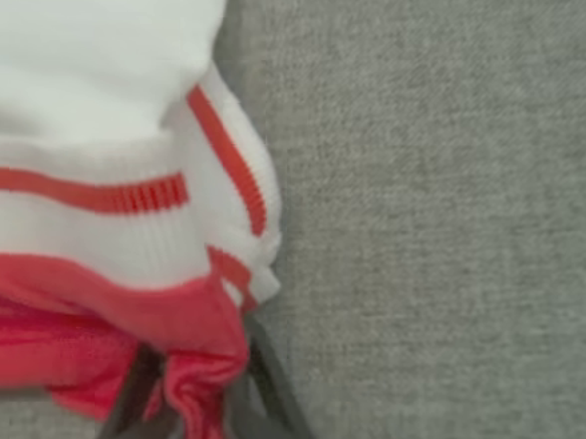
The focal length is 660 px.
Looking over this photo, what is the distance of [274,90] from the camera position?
0.421ft

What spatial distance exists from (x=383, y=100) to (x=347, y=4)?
0.96 inches

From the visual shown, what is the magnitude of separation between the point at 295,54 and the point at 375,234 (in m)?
0.042

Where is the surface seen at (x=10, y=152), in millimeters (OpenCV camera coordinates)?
(-43, -11, 98)

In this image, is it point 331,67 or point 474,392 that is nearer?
point 474,392

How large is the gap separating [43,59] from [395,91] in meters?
0.062

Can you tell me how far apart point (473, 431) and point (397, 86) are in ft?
0.201

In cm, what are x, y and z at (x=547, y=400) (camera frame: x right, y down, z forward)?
(3.5, 2.5, 9.7)

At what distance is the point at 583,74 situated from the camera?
121mm

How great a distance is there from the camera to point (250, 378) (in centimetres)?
8.7

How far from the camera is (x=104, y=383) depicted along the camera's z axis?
10.3 cm

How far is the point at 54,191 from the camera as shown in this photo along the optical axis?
95mm

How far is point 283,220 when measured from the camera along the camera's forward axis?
115mm

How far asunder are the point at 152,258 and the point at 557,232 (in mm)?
62

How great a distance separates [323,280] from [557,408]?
0.123ft

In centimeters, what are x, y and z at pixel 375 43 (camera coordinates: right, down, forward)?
(1.5, -3.2, 13.0)

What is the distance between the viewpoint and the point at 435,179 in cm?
11.5

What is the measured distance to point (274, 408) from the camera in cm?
8.1

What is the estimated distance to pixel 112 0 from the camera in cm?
12.3

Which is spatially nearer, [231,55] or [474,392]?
[474,392]
